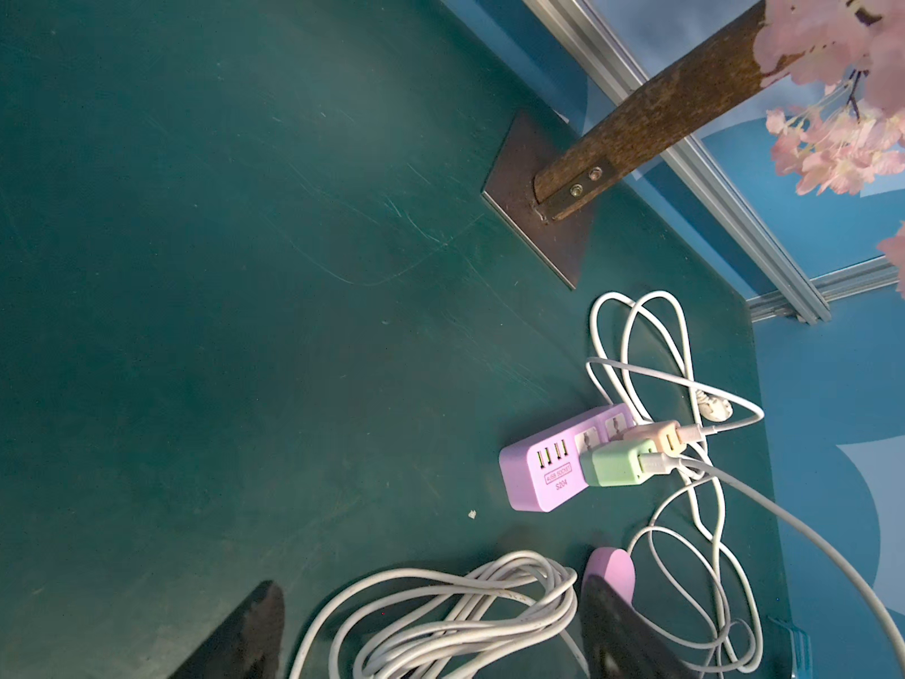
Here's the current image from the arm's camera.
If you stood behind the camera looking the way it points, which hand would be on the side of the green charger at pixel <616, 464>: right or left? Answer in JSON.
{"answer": "right"}
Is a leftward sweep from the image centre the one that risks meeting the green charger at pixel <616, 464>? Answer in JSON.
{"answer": "no"}
